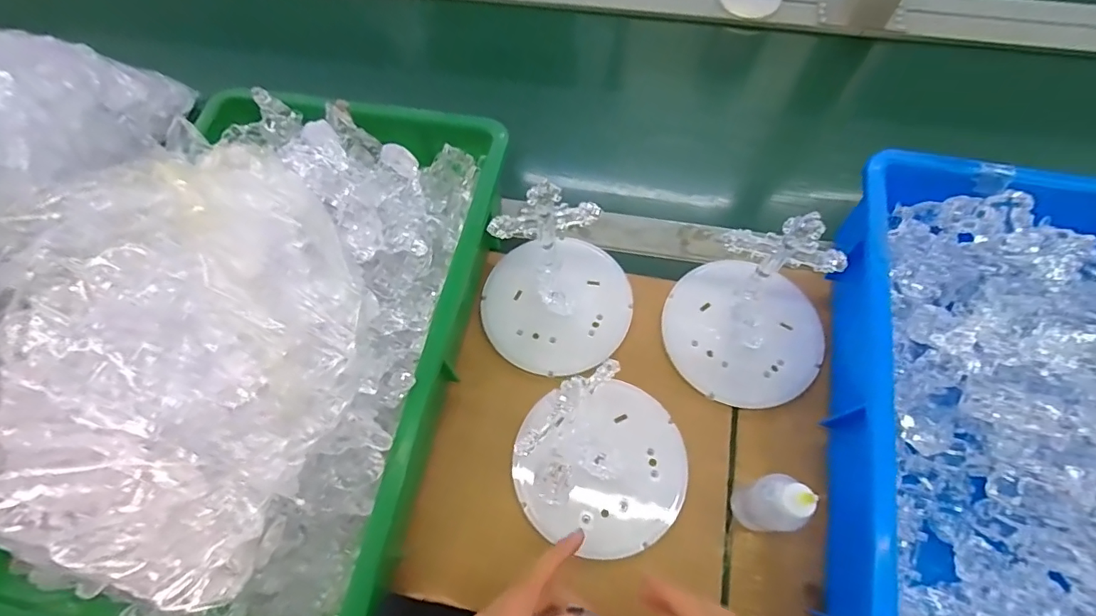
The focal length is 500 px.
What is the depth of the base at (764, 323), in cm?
38.3
